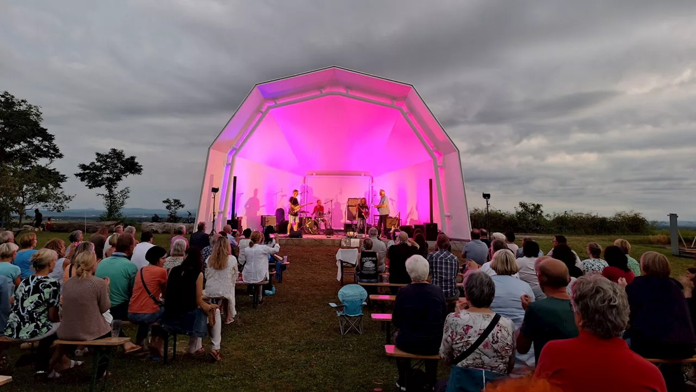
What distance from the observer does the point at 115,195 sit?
30.5 m

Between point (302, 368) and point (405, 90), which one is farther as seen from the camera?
point (405, 90)

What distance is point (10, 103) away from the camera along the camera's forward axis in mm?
24969

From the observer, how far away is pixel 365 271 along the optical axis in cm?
627

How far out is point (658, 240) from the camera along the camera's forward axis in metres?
17.2

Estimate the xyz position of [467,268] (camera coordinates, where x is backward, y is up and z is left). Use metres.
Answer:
(-5.07, -0.96, -1.59)

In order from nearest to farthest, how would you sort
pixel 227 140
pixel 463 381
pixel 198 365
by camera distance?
pixel 463 381 → pixel 198 365 → pixel 227 140

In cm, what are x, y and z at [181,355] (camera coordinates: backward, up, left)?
(-416, -173, 182)

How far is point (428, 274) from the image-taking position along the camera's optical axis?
2941 millimetres

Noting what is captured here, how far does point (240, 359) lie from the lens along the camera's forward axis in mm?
4082

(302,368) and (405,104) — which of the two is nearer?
(302,368)

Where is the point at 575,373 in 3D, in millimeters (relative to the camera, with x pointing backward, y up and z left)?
(-1354, -628, -806)

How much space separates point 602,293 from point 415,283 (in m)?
1.59

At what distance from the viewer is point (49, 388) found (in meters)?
3.26

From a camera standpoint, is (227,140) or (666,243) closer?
(227,140)

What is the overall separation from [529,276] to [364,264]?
2739 millimetres

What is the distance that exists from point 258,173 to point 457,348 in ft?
44.4

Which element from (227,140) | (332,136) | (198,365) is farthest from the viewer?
(332,136)

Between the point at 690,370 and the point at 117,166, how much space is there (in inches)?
1443

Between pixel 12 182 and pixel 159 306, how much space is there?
15099 mm

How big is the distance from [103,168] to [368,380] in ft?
114

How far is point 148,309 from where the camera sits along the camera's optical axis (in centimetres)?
386

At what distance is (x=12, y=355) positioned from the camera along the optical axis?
407 cm
